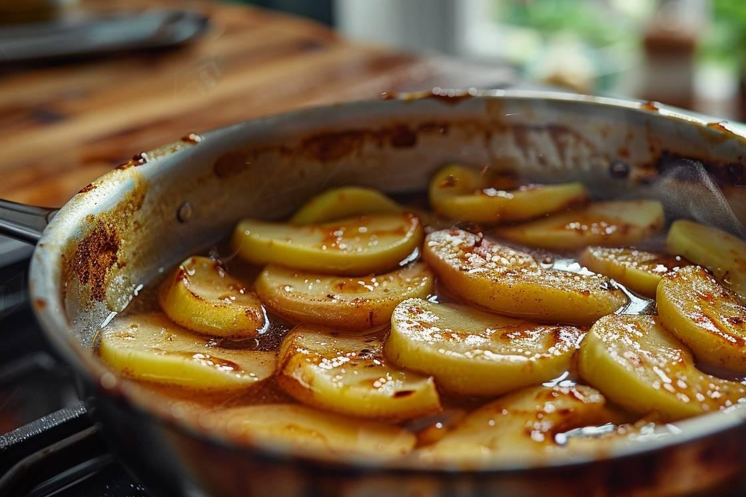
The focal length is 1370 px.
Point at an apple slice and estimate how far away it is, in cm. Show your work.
Pixel: (309, 431)
Edge pixels: (202, 418), (413, 444)
Apparent span = √((413 − 202)² + (444 − 418)²) = 213 px
Real span ≈ 6.5 cm
Depth = focal length × real span ÷ apparent span = 1370 × 6.5 ÷ 213 = 41.8 cm
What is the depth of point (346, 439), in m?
0.41
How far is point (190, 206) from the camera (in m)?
0.53
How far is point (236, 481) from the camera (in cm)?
35.8
